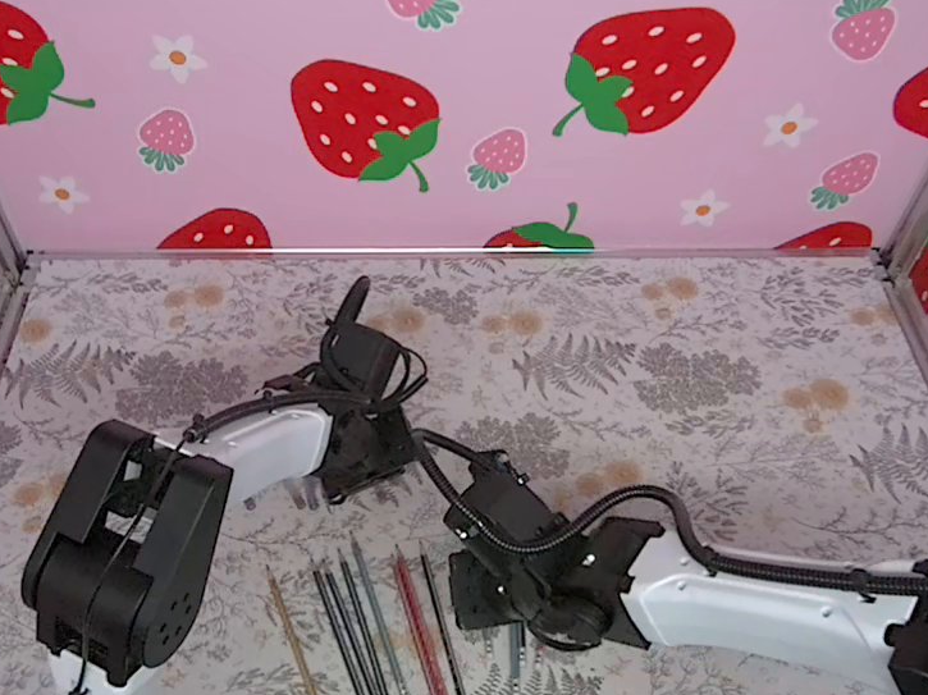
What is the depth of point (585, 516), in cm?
68.0
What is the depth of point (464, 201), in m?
1.208
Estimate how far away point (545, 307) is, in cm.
119.3
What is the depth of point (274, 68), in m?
1.072
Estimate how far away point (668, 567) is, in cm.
60.6
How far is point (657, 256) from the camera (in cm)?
124.3
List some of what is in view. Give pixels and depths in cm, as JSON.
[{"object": "yellow pencil", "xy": [279, 597], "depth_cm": 94.1}, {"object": "red pencil", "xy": [434, 675], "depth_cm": 88.7}]
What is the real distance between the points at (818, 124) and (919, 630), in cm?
79.9
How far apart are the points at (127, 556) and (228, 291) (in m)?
0.679
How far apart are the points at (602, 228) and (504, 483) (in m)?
0.639
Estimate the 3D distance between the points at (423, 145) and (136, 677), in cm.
75.7
